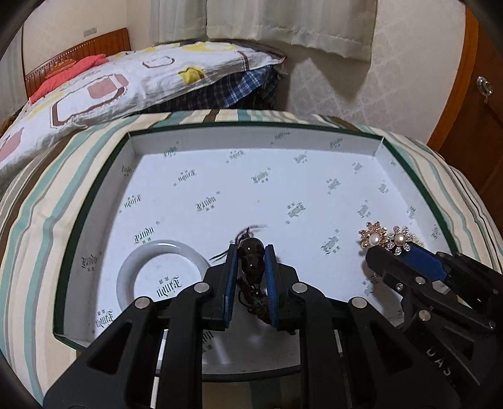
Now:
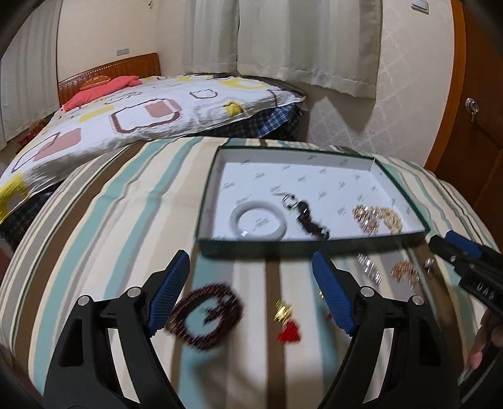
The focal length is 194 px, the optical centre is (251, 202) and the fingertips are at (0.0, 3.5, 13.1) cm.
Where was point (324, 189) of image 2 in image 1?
[301, 197]
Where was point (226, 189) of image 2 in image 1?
[128, 208]
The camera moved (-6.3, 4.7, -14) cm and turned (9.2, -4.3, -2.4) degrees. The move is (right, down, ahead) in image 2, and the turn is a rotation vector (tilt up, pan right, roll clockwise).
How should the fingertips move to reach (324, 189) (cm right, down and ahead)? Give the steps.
In image 1: (301, 197)
Lens distortion: small
With the camera's turn undone = (301, 197) rotated by (-9.2, 4.3, 2.4) degrees = (317, 231)
Parallax in y = 231 − 189 = 42 px
Pixels from centre = 231 − 202 = 29 px
Depth = (focal length × move down − pixels from centre × move ahead) / parallax = (194 × 4.7 − 29 × (-14)) / 42 = (911.8 − (-406)) / 42 = 1317.8 / 42 = 31.4 cm
Right of the camera ≈ 12.4 cm
Down from the camera ≈ -2.2 cm
From the fingertips = (right, down, depth) − fingertips = (12.4, -2.2, 31.4) − (0.0, 3.5, 13.1) = (12.4, -5.7, 18.3) cm
Is that point where the fingertips would close? no
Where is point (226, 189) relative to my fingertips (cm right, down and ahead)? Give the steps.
In image 1: (128, 208)
Lens distortion: too large to triangulate
Estimated depth ≈ 29.7 cm
Right of the camera = (x − centre x) × depth / focal length = (226 − 251) × 29.7 / 194 = -3.8 cm
Down from the camera = (y − centre y) × depth / focal length = (189 − 202) × 29.7 / 194 = -2.0 cm
From the fingertips = (right, down, depth) − fingertips = (-3.8, -2.0, 29.7) − (0.0, 3.5, 13.1) = (-3.8, -5.5, 16.6) cm
Is that point where the fingertips would close? no
